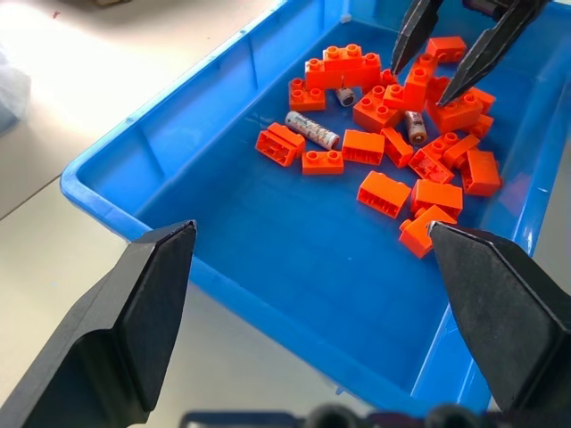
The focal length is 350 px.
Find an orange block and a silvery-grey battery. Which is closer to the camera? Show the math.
Orange block: at (384, 193), depth ≈ 22.7 cm
Silvery-grey battery: at (296, 120), depth ≈ 26.9 cm
Comparison: 22.7 < 26.9
Answer: orange block
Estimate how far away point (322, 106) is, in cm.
28.6
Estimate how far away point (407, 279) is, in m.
0.21
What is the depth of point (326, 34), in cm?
34.4
